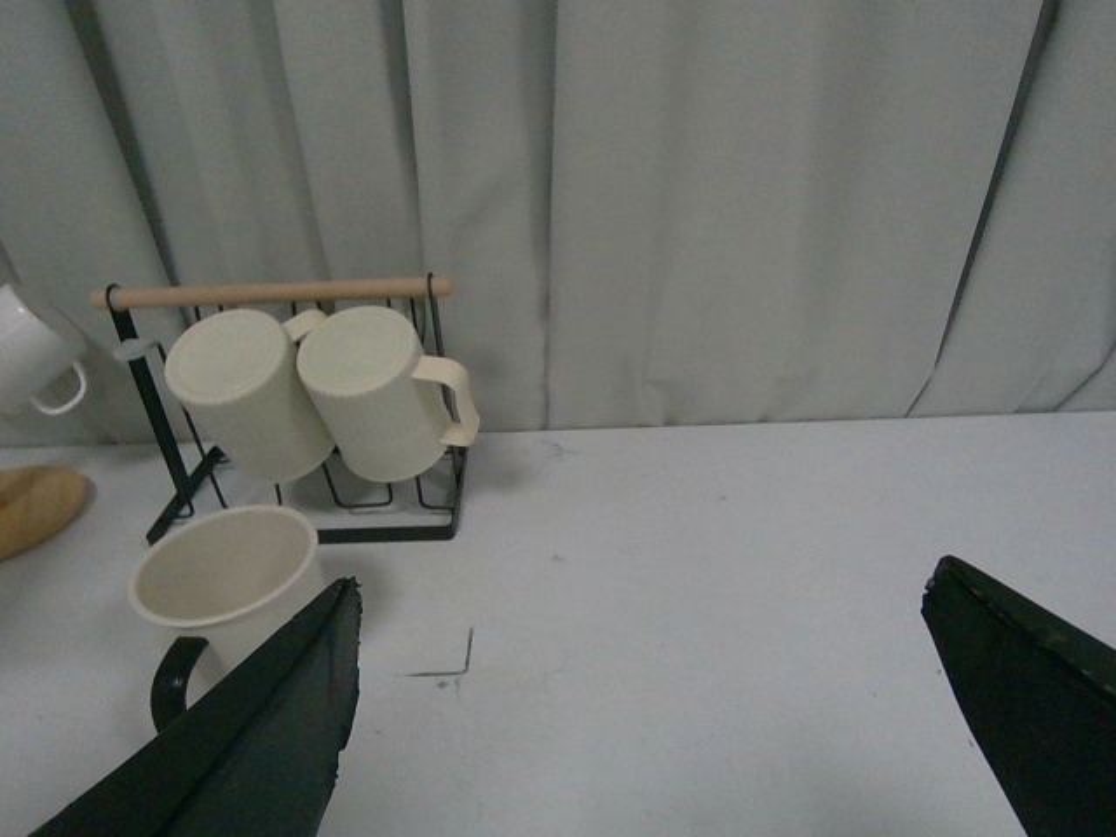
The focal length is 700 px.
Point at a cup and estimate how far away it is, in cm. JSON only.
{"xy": [374, 384], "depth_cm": 41.2}
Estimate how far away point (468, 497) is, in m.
0.558
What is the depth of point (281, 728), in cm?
7.6
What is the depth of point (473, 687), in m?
0.398
